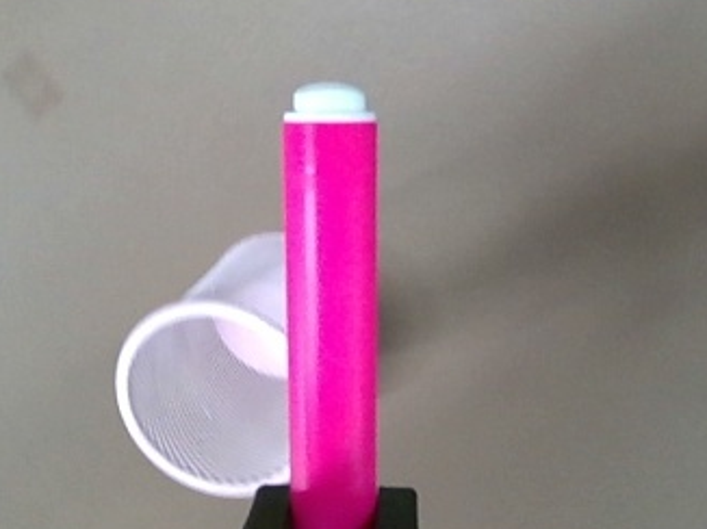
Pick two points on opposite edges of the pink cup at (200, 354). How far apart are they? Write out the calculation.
True size ~ 9.5 cm
Endpoints: (199, 277), (203, 494)
Apparent size = sqrt((203 - 199)**2 + (494 - 277)**2) = 217 px
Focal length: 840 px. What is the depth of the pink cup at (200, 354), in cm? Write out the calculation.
Depth = focal length * true size / apparent size = 840 * 9.5 / 217 = 36.8 cm
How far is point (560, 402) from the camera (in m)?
0.425
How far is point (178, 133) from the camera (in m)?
0.415
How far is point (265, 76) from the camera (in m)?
0.398
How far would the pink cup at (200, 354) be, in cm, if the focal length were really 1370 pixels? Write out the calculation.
Depth = focal length * true size / apparent size = 1370 * 9.5 / 217 = 60.0 cm
